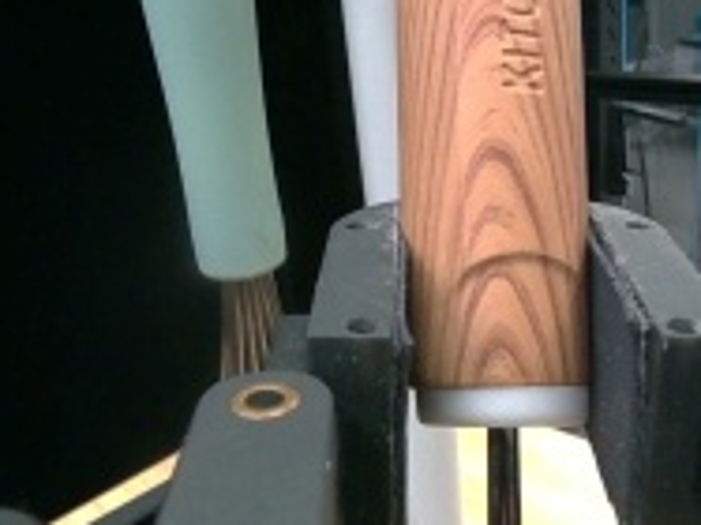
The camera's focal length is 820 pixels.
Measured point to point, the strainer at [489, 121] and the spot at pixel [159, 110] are 1.27 m apart.
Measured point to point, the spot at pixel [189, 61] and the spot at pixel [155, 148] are 1.18 m apart.
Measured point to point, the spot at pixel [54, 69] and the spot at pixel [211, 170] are 1.09 m apart.
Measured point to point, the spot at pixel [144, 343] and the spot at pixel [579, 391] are 1.34 m apart.
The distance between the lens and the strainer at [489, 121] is 0.10 m.
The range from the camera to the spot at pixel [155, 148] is 1.32 m.
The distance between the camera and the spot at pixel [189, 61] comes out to 0.18 m.
